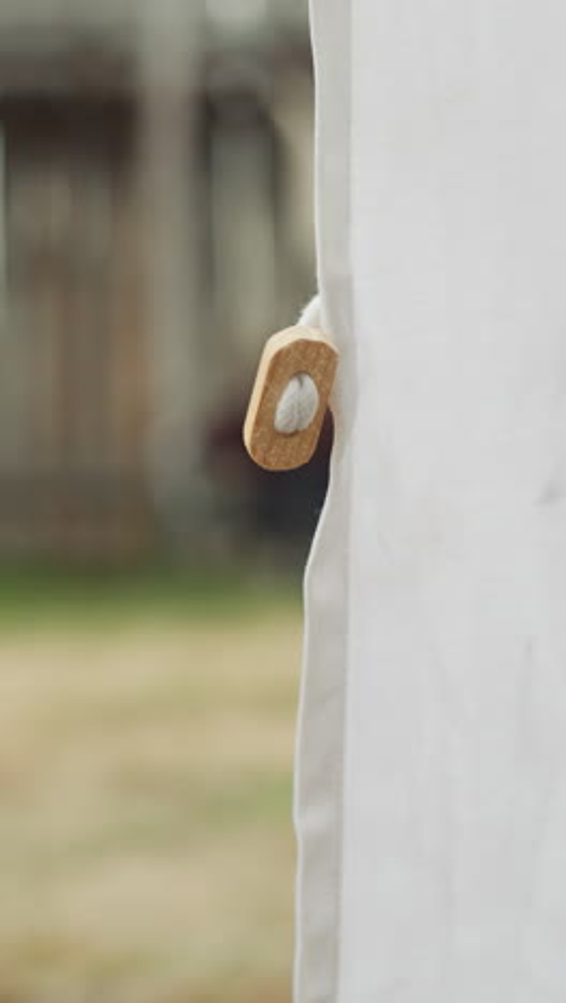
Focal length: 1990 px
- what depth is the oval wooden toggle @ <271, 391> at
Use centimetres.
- 55.7 cm
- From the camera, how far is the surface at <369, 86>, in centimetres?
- 57.1 cm
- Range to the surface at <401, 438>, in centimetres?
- 56.9 cm
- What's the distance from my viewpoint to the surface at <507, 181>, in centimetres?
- 54.0 cm
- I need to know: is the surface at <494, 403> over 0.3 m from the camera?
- yes
